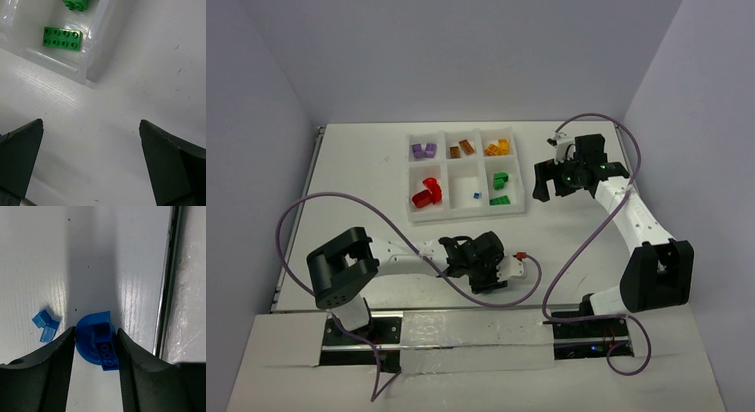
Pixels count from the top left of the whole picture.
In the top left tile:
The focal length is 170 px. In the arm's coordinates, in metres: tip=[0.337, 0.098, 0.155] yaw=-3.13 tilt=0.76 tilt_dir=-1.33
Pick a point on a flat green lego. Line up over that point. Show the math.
Flat green lego: pixel (62, 38)
Where the gripper would land: (112, 101)
Gap right in the image ~ -0.083 m
Gap up in the image ~ 0.104 m
Image right, in the arm's axes = (cos(yaw), sin(yaw)) = (cos(-3.13), sin(-3.13)) = (-1.000, -0.012)
Image up, in the arm's axes = (-sin(yaw), cos(yaw)) = (0.012, -1.000)
Move = gap right * image right + gap up * image up = -0.083 * (-1.000, -0.012) + 0.104 * (0.012, -1.000) = (0.084, -0.103) m
New position = tip + move = (0.337, 0.098) + (0.084, -0.103) = (0.421, -0.005) m
Distance to move = sqrt(0.084**2 + (-0.103)**2) = 0.133 m
Lined up before moving (within 0.02 m)? 0.133 >= 0.02, so no
